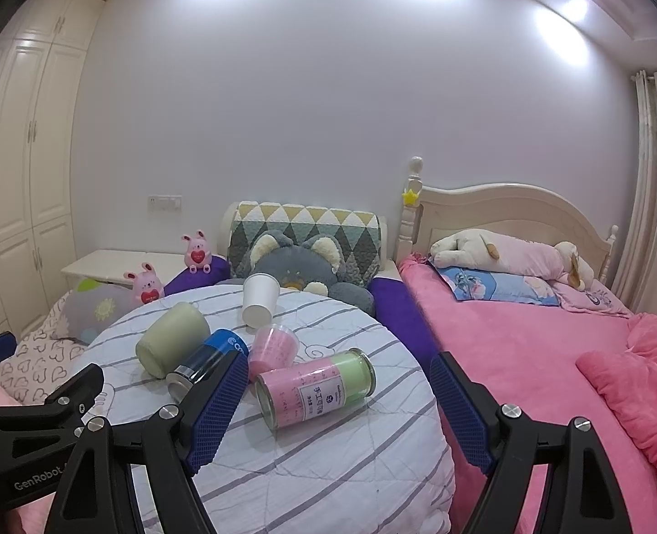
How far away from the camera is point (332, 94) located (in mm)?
1104

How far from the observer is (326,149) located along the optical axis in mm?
1203

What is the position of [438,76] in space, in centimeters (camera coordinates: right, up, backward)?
(50.8, 91.5, -103.1)

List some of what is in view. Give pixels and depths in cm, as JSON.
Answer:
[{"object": "pink bed", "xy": [547, 357], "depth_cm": 63.4}, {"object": "green cup", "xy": [172, 338], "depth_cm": 32.1}, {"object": "plush toy", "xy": [510, 254], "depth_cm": 111.5}]

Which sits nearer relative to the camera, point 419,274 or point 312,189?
point 419,274

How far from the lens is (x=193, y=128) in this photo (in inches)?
45.91

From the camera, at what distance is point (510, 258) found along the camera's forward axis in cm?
110.9

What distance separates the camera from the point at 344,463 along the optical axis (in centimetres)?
23.4

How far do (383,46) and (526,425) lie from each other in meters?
1.444

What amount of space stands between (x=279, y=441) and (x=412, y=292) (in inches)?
35.15

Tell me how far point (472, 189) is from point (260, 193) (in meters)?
1.025

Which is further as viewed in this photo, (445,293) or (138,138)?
(138,138)

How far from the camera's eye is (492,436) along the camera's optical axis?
0.061 metres

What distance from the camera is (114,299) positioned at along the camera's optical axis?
93.3 cm

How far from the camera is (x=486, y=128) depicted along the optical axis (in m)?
1.107

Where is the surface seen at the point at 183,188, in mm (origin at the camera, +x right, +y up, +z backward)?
(-749, 411, -1282)

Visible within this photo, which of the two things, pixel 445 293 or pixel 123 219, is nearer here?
pixel 445 293

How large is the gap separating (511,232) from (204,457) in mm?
1570
